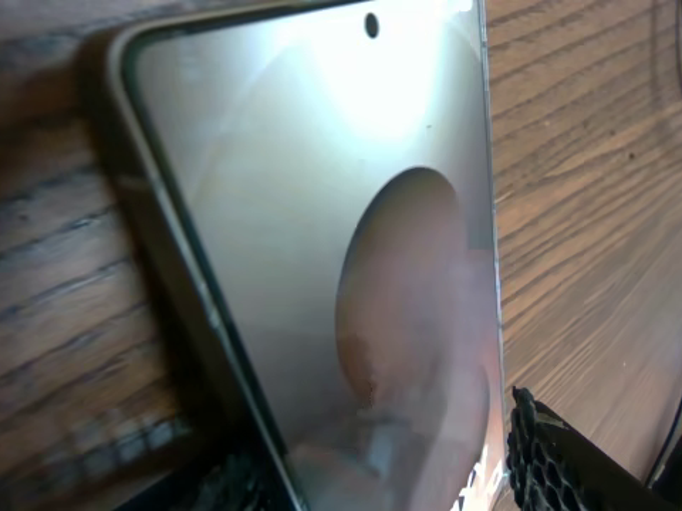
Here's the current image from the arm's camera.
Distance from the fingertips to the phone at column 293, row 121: 2.5 inches.
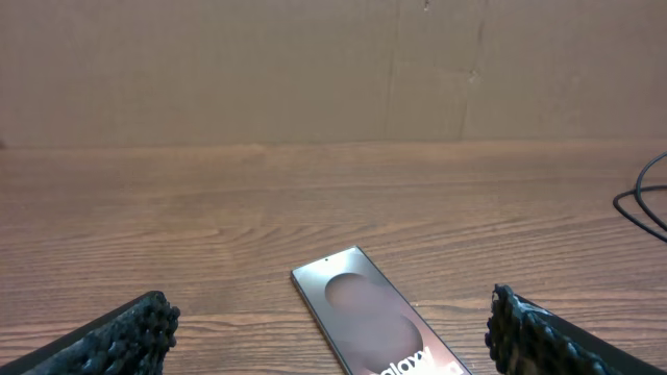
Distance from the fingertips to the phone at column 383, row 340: 7.6 inches.
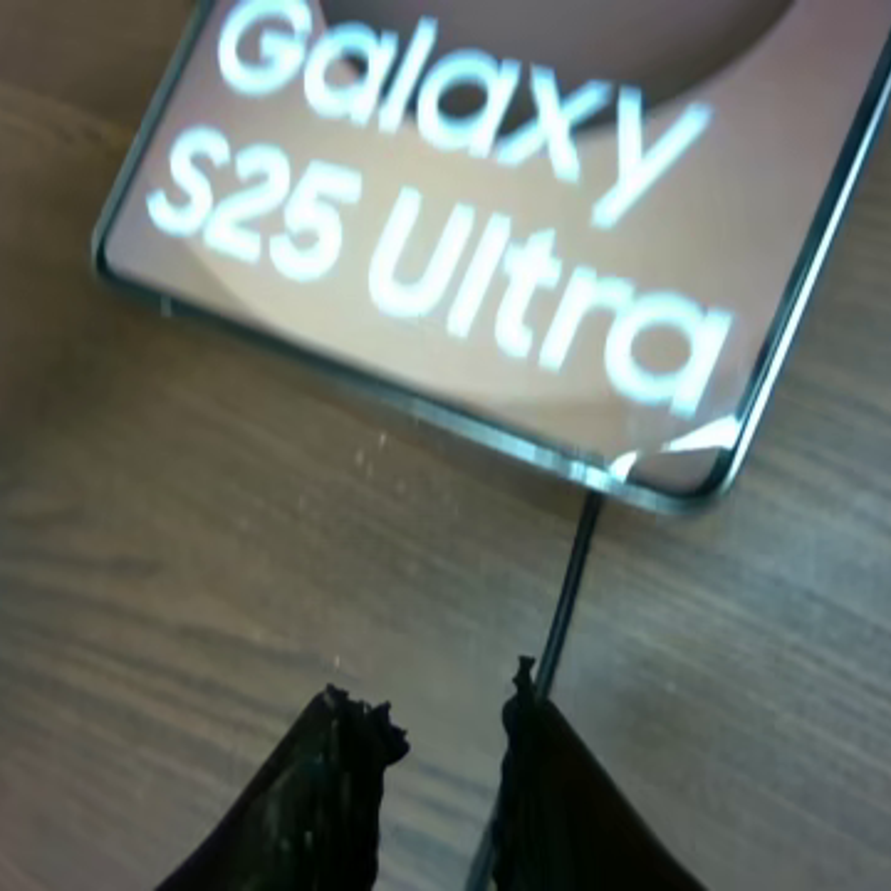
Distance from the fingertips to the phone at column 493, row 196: 2.4 inches.
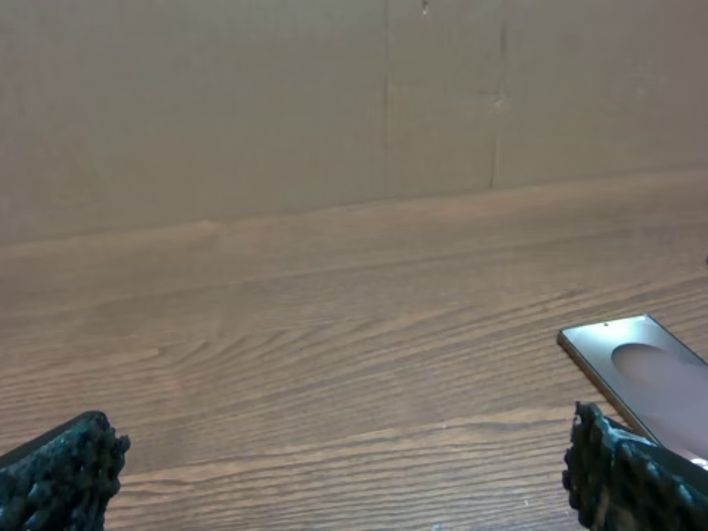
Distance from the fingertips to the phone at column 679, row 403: 12.0 inches.
